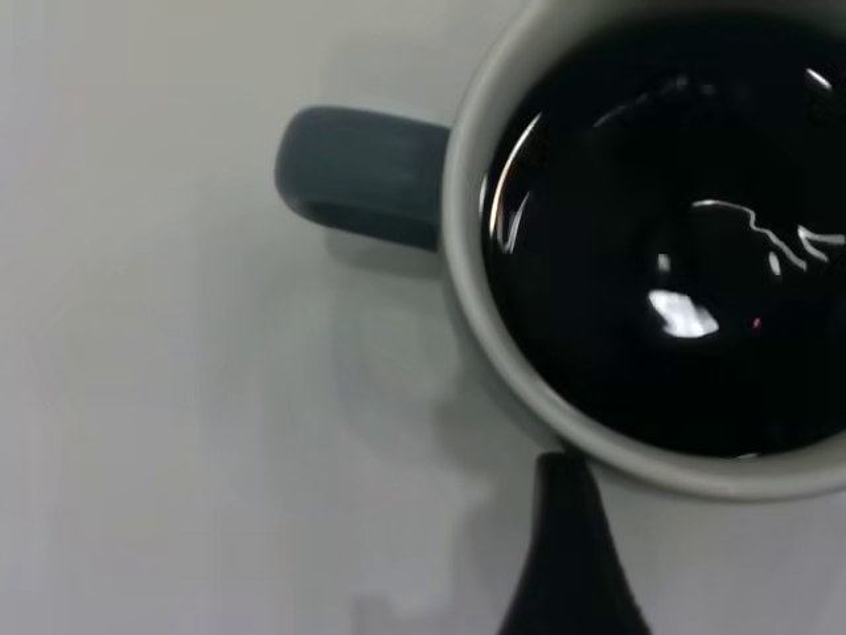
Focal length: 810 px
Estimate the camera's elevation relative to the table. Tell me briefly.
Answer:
The camera is at 21.6 cm.
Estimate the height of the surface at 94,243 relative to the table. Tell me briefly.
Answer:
Its height is 0.0 cm.
